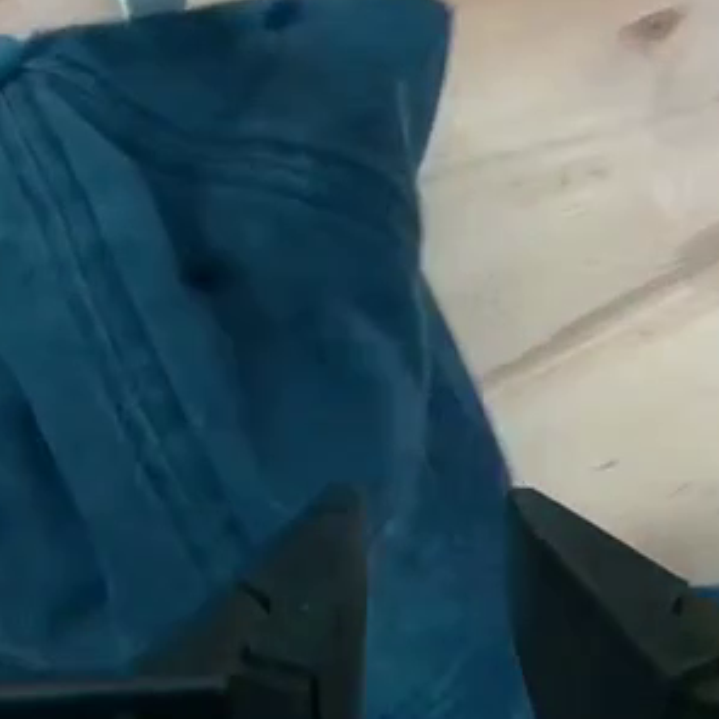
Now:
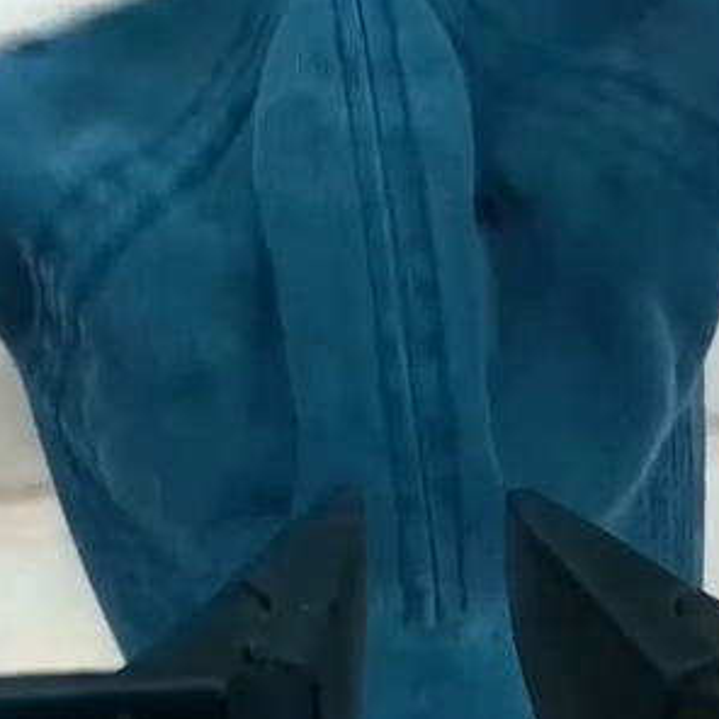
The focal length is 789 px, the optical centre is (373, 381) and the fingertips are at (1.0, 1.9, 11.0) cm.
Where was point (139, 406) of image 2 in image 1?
out of view
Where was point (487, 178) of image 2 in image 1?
[195, 254]
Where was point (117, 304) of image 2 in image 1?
out of view
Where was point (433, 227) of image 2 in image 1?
[143, 318]
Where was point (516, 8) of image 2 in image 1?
[173, 104]
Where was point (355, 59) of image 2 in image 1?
[41, 196]
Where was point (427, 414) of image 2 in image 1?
[190, 474]
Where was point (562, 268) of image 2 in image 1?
[270, 310]
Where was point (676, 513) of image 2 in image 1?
[468, 471]
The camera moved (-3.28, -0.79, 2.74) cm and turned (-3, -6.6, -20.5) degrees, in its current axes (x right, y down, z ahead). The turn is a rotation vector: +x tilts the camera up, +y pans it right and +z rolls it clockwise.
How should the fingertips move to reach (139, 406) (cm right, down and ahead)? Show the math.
In image 1: out of view, so can't triangulate
Depth ≈ 17.1 cm
Right of the camera = (x - centre x) * depth / focal length = (139 - 373) * 17.1 / 789 = -5.1 cm
Down from the camera = (y - centre y) * depth / focal length = (406 - 381) * 17.1 / 789 = 0.5 cm
From the fingertips = (right, down, depth) - fingertips = (-5.1, 0.5, 17.1) - (1.0, 1.9, 11.0) = (-6.1, -1.4, 6.1) cm
Would the fingertips close on that exact spot? no
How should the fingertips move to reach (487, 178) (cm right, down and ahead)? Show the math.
In image 1: (195, 254)
Lens distortion: small
With the camera's turn undone = (195, 254) rotated by (3, 6.6, 20.5) degrees = (348, 176)
Parallax in x = 348 - 487 = -139 px
Pixels from centre = 348 - 373 = -25 px
Depth = (focal length * move right - pixels from centre * move ahead) / parallax = (789 * (-3.28) - (-25) * 2.74) / (-139) = (-2587.92 - (-68.5)) / (-139) = -2519.42 / (-139) = 18.1 cm
Right of the camera = (x - centre x) * depth / focal length = (487 - 373) * 18.1 / 789 = 2.6 cm
Down from the camera = (y - centre y) * depth / focal length = (178 - 381) * 18.1 / 789 = -4.7 cm
From the fingertips = (right, down, depth) - fingertips = (2.6, -4.7, 18.1) - (1.0, 1.9, 11.0) = (1.6, -6.6, 7.1) cm
Would the fingertips close on that exact spot? no
